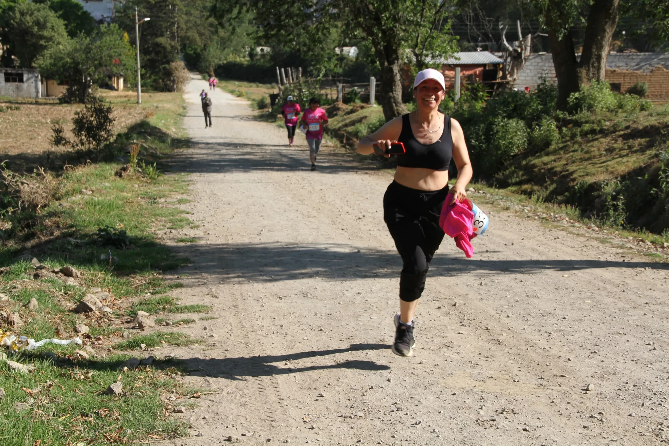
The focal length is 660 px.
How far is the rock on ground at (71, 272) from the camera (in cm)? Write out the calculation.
Edges: (59, 269), (80, 273)
True span ≈ 22.0 cm
Span in pixels = √((80 − 59)² + (273 − 269)²) = 21 px
Depth = focal length × true span ÷ span in pixels = 660 × 22.0 ÷ 21 = 691.4 cm
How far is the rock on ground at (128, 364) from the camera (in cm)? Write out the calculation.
Edges: (119, 366), (139, 364)
True span ≈ 14.6 cm
Span in pixels = √((139 − 119)² + (366 − 364)²) = 20 px
Depth = focal length × true span ÷ span in pixels = 660 × 14.6 ÷ 20 = 481.8 cm
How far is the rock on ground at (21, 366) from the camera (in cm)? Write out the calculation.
Edges: (6, 362), (33, 370)
True span ≈ 19.0 cm
Span in pixels = √((33 − 6)² + (370 − 362)²) = 28 px
Depth = focal length × true span ÷ span in pixels = 660 × 19.0 ÷ 28 = 447.9 cm
